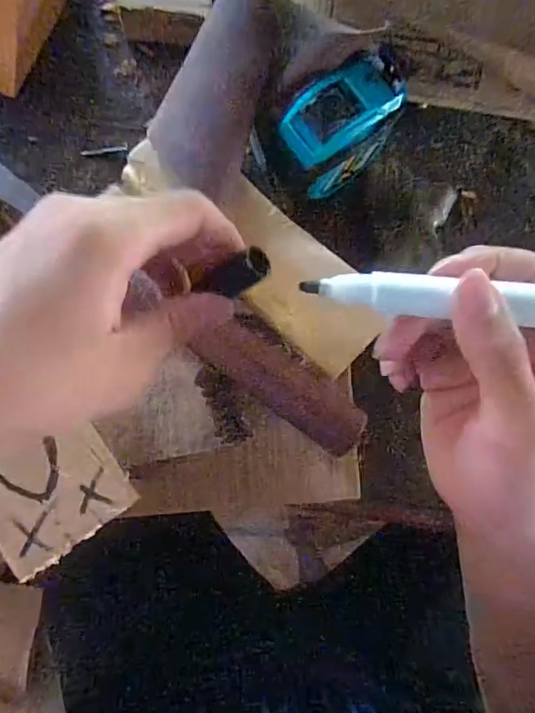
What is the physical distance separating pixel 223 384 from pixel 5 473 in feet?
0.379

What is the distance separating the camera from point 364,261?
0.344 metres

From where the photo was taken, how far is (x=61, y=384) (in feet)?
0.548

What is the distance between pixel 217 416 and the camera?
287 mm

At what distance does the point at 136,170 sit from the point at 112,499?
18.4 centimetres

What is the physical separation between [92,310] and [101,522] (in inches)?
4.82

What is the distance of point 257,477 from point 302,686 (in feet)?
0.466

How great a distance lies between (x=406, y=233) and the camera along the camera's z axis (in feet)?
1.098

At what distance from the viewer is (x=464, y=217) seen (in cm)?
35.6

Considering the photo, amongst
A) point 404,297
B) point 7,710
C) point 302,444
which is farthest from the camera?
point 7,710

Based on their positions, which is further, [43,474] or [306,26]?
[306,26]

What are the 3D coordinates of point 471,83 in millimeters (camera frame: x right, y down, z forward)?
(129, -173, 327)

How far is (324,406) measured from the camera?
293 millimetres

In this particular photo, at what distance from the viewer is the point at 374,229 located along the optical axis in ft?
1.112

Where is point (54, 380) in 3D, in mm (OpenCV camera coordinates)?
(-69, 8, 166)

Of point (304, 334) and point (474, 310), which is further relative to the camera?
point (304, 334)

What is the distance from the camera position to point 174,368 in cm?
28.7

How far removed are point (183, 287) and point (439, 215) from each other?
183 millimetres

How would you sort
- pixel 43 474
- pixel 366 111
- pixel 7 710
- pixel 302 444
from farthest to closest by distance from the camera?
pixel 7 710
pixel 302 444
pixel 366 111
pixel 43 474

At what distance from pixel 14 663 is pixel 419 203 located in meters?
1.024

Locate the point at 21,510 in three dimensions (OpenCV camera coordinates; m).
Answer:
(-0.115, 0.072, 0.240)

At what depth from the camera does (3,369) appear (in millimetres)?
160
